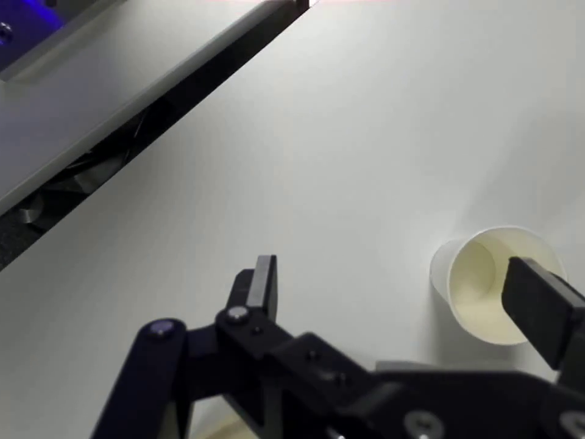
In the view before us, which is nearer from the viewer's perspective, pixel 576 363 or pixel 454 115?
pixel 576 363

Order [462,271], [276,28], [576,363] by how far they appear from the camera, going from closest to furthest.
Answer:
[576,363] < [462,271] < [276,28]

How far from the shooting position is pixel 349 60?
0.365m

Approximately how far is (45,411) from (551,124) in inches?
20.14

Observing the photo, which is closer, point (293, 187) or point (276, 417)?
point (276, 417)

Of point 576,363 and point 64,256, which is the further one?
point 64,256

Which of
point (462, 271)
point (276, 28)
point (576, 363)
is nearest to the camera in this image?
point (576, 363)

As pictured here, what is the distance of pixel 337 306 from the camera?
364mm

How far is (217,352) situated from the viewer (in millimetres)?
110

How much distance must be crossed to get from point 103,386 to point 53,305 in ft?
0.278

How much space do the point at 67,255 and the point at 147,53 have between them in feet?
0.627

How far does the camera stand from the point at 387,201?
362mm

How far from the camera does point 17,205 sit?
429mm

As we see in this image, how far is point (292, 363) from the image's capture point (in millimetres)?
88

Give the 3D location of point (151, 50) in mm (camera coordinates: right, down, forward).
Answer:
(-121, -146, 363)

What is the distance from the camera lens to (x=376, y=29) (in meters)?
0.364

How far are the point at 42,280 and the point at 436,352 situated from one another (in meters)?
0.354

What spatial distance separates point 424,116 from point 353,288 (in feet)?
0.533

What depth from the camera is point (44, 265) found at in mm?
382

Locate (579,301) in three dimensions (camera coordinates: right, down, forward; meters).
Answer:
(0.084, 0.024, 0.120)

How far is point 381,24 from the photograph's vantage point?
0.364 m

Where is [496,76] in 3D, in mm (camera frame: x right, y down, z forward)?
(177, -124, 357)

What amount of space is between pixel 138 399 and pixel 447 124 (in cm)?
34.2
